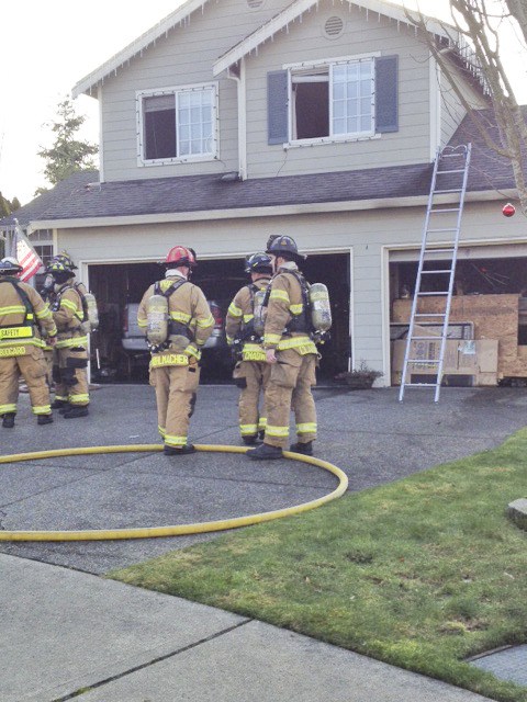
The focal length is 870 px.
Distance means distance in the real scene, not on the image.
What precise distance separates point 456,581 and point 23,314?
713 centimetres

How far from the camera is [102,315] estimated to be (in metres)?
16.3

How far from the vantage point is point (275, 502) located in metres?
6.39

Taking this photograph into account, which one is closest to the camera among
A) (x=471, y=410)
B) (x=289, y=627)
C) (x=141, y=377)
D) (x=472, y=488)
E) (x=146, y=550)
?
(x=289, y=627)

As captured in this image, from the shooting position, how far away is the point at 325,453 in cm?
828

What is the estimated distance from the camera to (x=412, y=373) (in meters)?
13.6

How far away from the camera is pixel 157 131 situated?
54.1 ft

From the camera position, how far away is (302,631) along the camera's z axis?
399 cm

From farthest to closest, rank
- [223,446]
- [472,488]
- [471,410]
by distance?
[471,410]
[223,446]
[472,488]

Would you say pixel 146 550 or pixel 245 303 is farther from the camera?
pixel 245 303

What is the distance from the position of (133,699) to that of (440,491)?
3.61m

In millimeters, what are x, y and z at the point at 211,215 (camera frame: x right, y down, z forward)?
(-846, -2200, 14070)

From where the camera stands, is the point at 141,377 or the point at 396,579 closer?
the point at 396,579

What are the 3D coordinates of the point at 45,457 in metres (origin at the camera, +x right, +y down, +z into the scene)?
(-2.10, 1.03, 8.34)

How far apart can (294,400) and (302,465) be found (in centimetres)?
66

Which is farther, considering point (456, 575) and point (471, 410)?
point (471, 410)

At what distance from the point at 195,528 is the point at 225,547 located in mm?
400

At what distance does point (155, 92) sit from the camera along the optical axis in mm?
16406

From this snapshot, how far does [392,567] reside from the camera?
4.82 m

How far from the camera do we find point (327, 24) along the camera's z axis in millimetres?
14703

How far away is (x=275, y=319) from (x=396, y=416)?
131 inches

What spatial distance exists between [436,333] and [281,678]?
1021 centimetres

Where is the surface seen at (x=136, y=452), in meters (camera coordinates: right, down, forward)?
(-1.24, 0.99, 8.47)
